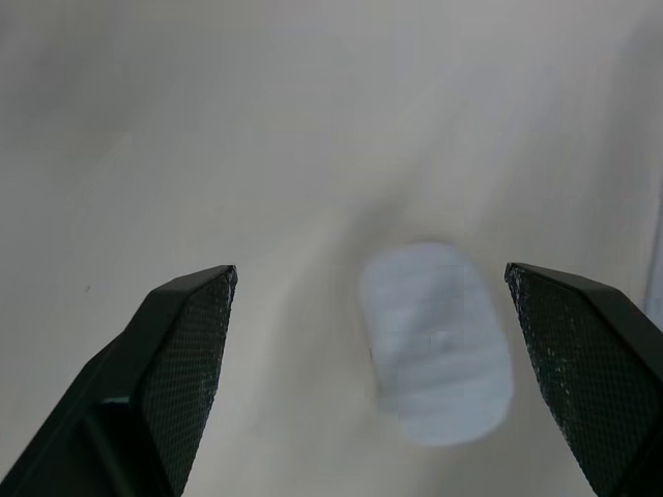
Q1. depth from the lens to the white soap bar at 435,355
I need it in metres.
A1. 0.119 metres

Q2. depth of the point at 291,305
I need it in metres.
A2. 0.130 metres

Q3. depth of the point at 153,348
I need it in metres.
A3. 0.060 metres

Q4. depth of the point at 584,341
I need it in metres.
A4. 0.069 metres

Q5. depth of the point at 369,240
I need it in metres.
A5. 0.138 metres

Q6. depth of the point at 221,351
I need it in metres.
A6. 0.091 metres

